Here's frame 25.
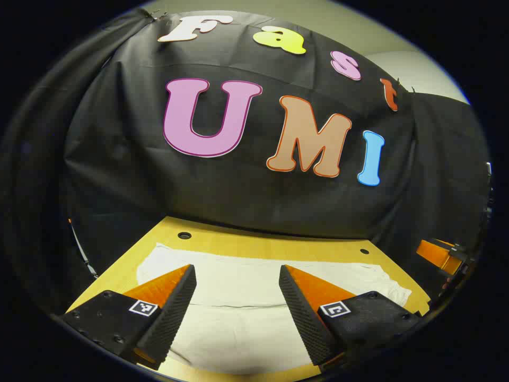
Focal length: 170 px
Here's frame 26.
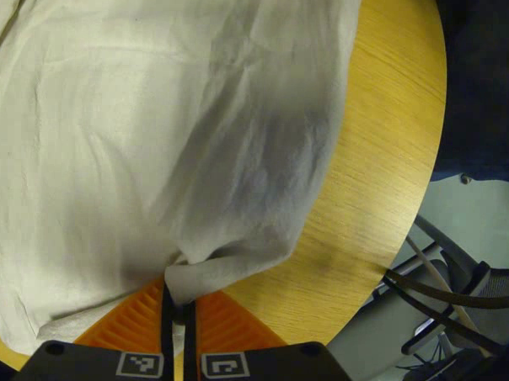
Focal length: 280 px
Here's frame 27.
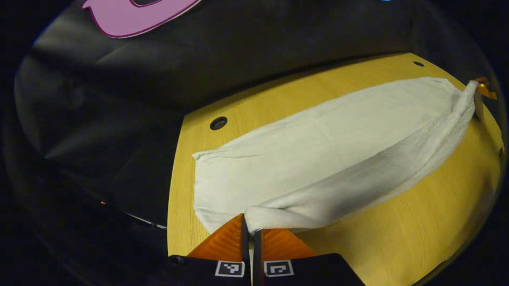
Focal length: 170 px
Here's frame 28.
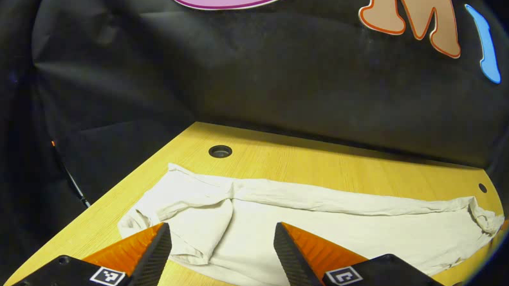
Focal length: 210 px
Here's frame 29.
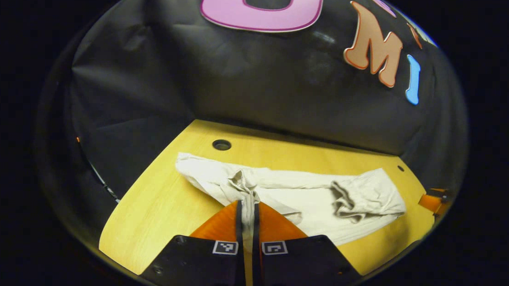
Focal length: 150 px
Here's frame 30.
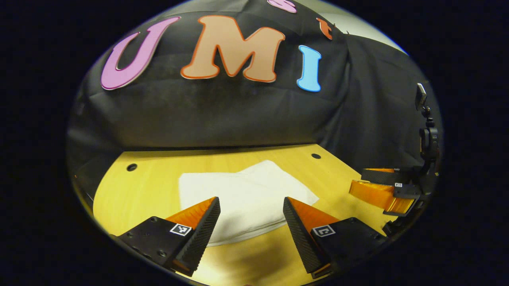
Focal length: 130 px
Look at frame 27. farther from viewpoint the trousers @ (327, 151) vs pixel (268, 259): trousers @ (327, 151)
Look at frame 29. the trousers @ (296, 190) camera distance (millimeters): 292
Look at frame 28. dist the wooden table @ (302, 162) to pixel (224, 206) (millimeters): 204
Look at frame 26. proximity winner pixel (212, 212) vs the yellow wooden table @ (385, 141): pixel (212, 212)
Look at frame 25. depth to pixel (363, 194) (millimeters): 637
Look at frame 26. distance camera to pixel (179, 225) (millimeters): 138
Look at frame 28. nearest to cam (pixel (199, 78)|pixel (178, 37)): pixel (178, 37)
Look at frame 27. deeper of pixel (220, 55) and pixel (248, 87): pixel (248, 87)
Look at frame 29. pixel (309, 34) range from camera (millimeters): 224
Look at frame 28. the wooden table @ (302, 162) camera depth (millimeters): 424
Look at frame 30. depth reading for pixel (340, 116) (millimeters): 646
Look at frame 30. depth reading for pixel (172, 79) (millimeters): 257
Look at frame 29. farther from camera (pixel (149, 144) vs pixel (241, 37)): pixel (149, 144)
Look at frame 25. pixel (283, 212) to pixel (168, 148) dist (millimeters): 491
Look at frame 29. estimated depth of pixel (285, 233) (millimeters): 81
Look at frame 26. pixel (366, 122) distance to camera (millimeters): 154
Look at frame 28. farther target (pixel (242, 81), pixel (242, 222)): pixel (242, 81)
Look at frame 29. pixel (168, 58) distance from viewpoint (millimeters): 278
